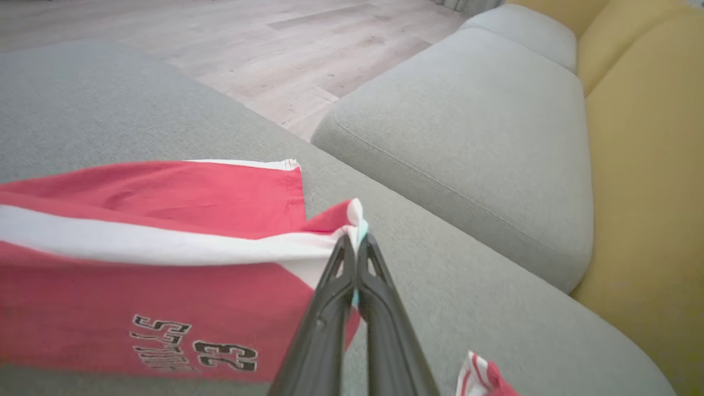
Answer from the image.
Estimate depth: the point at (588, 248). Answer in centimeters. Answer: 44.8 cm
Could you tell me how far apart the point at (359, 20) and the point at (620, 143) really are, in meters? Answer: 1.867 m
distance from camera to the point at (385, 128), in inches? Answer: 19.4 in
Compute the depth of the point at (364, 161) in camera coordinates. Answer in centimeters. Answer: 49.2 cm
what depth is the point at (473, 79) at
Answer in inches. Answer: 26.6 in
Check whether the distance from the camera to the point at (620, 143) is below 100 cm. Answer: yes
